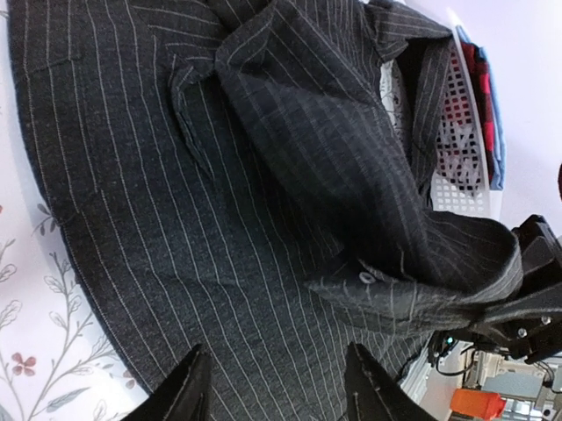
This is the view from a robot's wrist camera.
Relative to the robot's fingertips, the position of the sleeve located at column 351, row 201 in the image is higher.
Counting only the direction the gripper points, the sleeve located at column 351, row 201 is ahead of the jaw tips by 9 centimeters.
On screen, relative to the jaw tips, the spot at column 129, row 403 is lower.
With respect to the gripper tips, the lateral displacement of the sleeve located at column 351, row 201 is 4 centimeters right.
